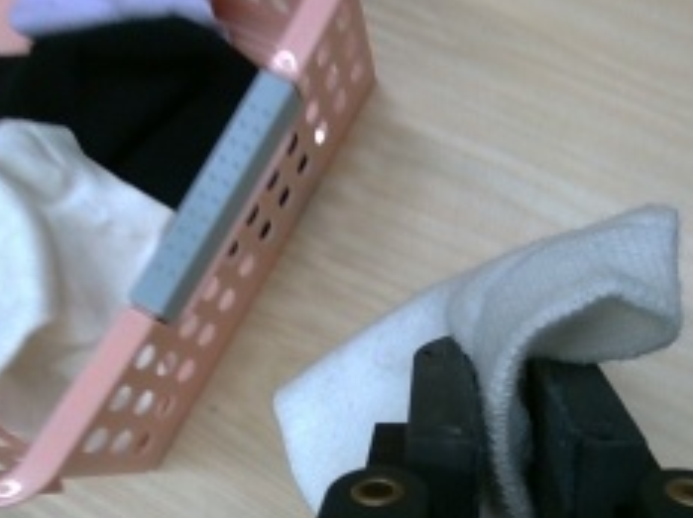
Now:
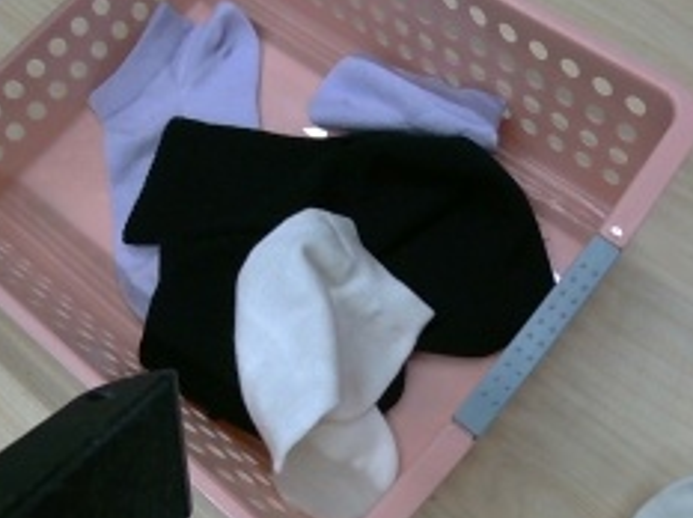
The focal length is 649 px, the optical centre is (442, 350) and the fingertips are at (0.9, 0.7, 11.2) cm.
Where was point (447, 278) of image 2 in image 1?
[188, 173]
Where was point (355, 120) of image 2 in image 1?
[60, 20]
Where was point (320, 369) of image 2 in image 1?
[23, 288]
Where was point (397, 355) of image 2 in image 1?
[140, 264]
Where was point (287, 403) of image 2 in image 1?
out of view
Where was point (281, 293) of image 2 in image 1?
out of view
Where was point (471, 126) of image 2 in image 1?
[179, 0]
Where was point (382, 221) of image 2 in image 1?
[105, 124]
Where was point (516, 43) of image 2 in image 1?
out of view
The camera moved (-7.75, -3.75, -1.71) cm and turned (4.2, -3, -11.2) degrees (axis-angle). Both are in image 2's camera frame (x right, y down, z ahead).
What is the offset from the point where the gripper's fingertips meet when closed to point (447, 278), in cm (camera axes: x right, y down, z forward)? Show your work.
Match in image 1: (188, 173)
Lens distortion: small
With the camera's turn undone = (188, 173) rotated by (-4.2, 3, 11.2) degrees = (264, 185)
Parallax in x = 264 - 447 = -183 px
Pixels from centre = 264 - 442 = -178 px
Depth = (focal length * move right - pixels from centre * move ahead) / parallax = (649 * (-7.75) - (-178) * (-1.71)) / (-183) = (-5029.75 - 304.38) / (-183) = -5334.13 / (-183) = 29.1 cm
Right of the camera = (x - centre x) * depth / focal length = (447 - 442) * 29.1 / 649 = 0.2 cm
Down from the camera = (y - centre y) * depth / focal length = (278 - 350) * 29.1 / 649 = -3.2 cm
Offset = (right, down, depth) - fingertips = (0.2, -3.2, 29.1) - (0.9, 0.7, 11.2) = (-0.7, -3.9, 17.9) cm
Would closing now pinch that exact spot? no
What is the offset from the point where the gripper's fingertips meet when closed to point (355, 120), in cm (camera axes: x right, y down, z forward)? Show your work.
Match in image 1: (60, 20)
Lens distortion: small
With the camera's turn undone = (60, 20) rotated by (-4.2, 3, 11.2) degrees = (179, 25)
Parallax in x = 179 - 355 = -176 px
Pixels from centre = 179 - 442 = -263 px
Depth = (focal length * move right - pixels from centre * move ahead) / parallax = (649 * (-7.75) - (-263) * (-1.71)) / (-176) = (-5029.75 - 449.73) / (-176) = -5479.48 / (-176) = 31.1 cm
Right of the camera = (x - centre x) * depth / focal length = (355 - 442) * 31.1 / 649 = -4.2 cm
Down from the camera = (y - centre y) * depth / focal length = (120 - 350) * 31.1 / 649 = -11.0 cm
Offset = (right, down, depth) - fingertips = (-4.2, -11.0, 31.1) - (0.9, 0.7, 11.2) = (-5.1, -11.7, 19.9) cm
Would closing now pinch that exact spot? no
